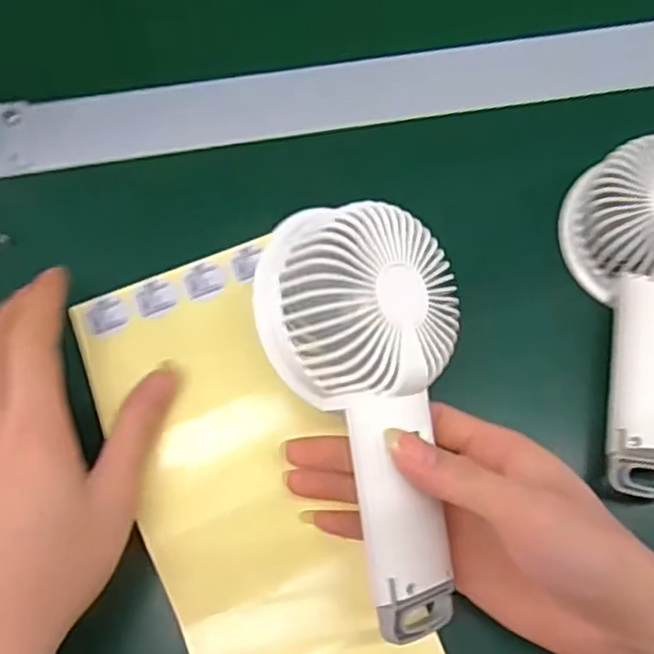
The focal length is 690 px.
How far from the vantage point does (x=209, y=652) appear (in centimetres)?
30.7

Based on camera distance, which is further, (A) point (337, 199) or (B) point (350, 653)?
(A) point (337, 199)

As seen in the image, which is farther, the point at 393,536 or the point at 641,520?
the point at 641,520

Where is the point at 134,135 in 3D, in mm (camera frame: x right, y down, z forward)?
(-113, -111, 440)

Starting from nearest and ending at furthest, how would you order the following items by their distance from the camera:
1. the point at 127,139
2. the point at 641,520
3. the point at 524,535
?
1. the point at 524,535
2. the point at 641,520
3. the point at 127,139

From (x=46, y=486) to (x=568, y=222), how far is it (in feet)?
0.927

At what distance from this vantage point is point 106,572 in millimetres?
287

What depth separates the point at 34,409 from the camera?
298 mm

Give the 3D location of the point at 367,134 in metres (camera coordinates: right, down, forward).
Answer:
(0.029, -0.126, 0.479)

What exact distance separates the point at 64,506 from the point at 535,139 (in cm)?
38.5

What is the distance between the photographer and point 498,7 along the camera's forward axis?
2.536 feet

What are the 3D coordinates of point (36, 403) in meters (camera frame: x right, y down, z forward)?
(-0.122, 0.035, 0.299)

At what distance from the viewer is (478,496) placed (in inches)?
10.08

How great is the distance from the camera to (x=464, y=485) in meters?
0.258

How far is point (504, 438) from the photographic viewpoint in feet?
0.948

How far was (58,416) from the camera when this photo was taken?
0.300 m

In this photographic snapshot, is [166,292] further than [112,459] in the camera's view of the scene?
Yes

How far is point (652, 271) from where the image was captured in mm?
323

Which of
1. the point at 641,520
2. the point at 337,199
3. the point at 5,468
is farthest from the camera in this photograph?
the point at 337,199

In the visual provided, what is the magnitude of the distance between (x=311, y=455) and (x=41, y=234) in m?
0.217

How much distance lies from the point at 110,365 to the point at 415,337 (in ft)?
0.534

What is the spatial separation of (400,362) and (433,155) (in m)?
0.248

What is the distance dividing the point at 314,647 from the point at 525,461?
13.4 centimetres
